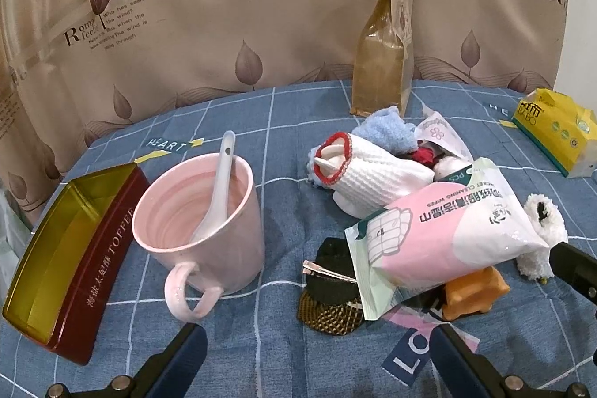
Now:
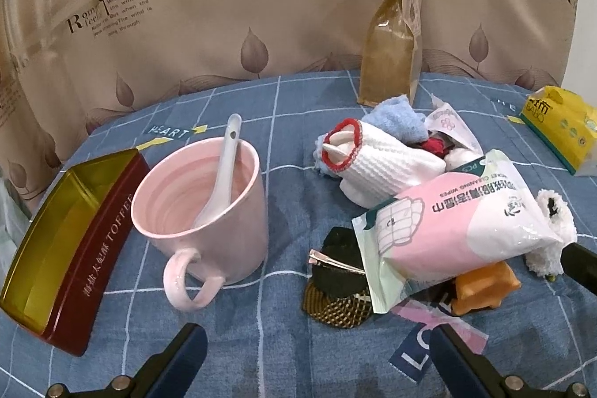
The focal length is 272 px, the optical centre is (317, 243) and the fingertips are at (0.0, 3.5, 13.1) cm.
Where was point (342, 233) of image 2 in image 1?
[335, 244]
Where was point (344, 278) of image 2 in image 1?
[337, 287]
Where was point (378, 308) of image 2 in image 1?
[369, 315]
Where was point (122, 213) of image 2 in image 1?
[123, 226]
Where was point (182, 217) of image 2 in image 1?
[181, 231]
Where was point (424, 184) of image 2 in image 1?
[412, 194]
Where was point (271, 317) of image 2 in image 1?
[268, 326]
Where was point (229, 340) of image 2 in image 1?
[228, 348]
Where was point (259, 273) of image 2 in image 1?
[256, 283]
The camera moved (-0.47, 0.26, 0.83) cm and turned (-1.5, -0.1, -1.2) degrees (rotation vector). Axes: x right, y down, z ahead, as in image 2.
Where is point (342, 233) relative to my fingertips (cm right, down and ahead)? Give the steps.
In image 1: (335, 244)
Lens distortion: small
Corrected for the turn = (335, 244) rotated by (1.5, 0.1, 1.2) degrees = (336, 237)
Parallax in x = 336 - 342 = -6 px, too small to triangulate
Depth by eye: about 21.0 cm
Right of the camera = (x - centre x) * depth / focal length = (342 - 317) * 21.0 / 272 = 1.9 cm
Down from the camera = (y - centre y) * depth / focal length = (233 - 243) * 21.0 / 272 = -0.8 cm
From the fingertips = (right, down, depth) - fingertips = (1.9, -0.8, 21.0) - (0.0, 3.5, 13.1) = (1.9, -4.3, 7.9) cm
Is that point where the fingertips would close? no
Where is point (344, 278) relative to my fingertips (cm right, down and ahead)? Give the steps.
In image 1: (337, 287)
Lens distortion: small
Corrected for the turn = (337, 287) rotated by (1.5, 0.1, 1.2) degrees = (337, 280)
Parallax in x = 337 - 344 = -7 px, too small to triangulate
Depth by eye: about 18.0 cm
Right of the camera = (x - centre x) * depth / focal length = (344 - 317) * 18.0 / 272 = 1.8 cm
Down from the camera = (y - centre y) * depth / focal length = (278 - 243) * 18.0 / 272 = 2.3 cm
From the fingertips = (right, down, depth) - fingertips = (1.8, 2.3, 18.0) - (0.0, 3.5, 13.1) = (1.8, -1.2, 4.9) cm
Is that point where the fingertips would close? no
